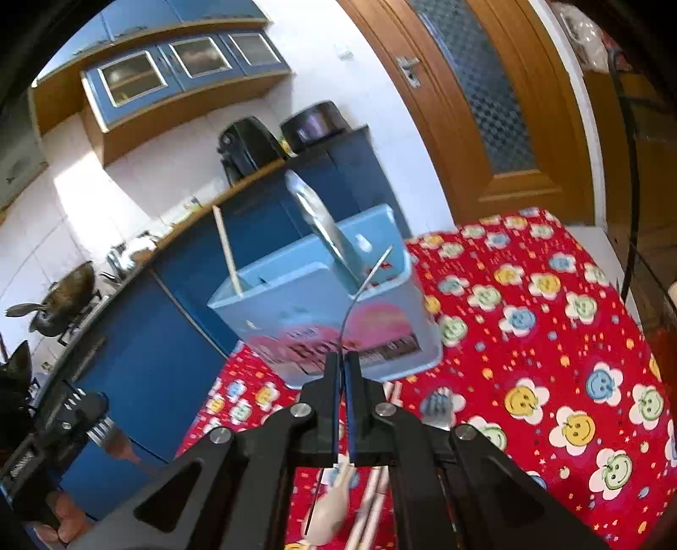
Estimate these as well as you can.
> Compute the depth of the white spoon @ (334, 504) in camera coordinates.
Close to 15 centimeters.
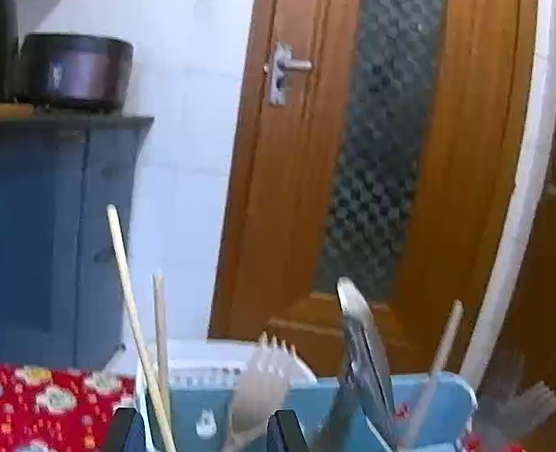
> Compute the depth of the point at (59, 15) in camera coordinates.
Close to 137 centimeters.
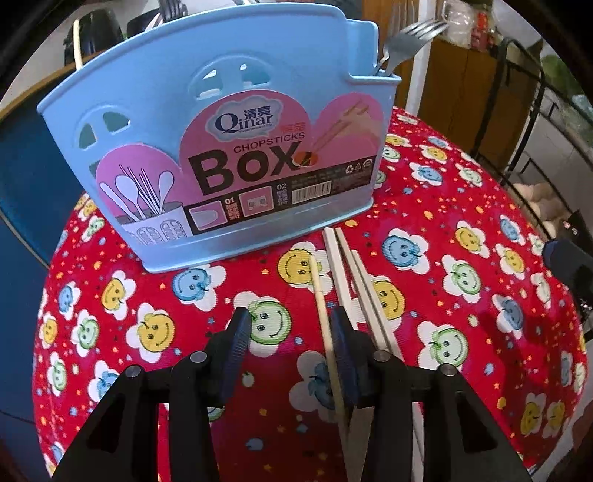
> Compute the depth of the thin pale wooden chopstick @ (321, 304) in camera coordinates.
Close to 13 centimeters.
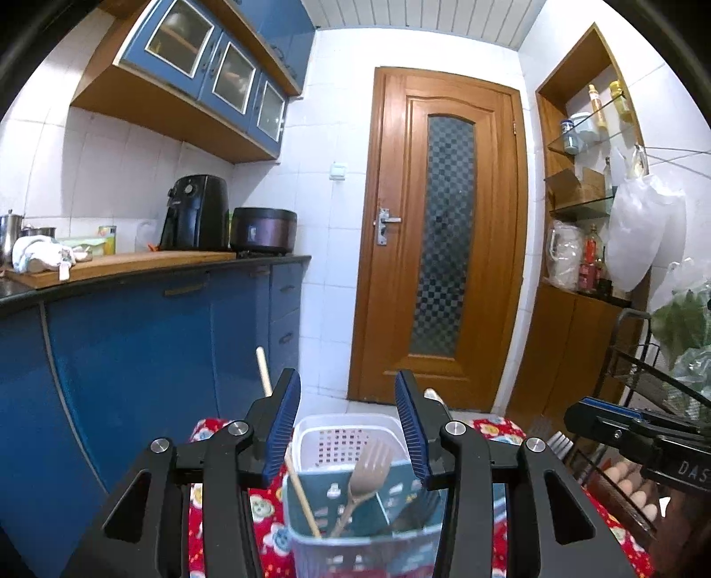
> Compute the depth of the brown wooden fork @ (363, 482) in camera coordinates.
Close to 17 centimeters.
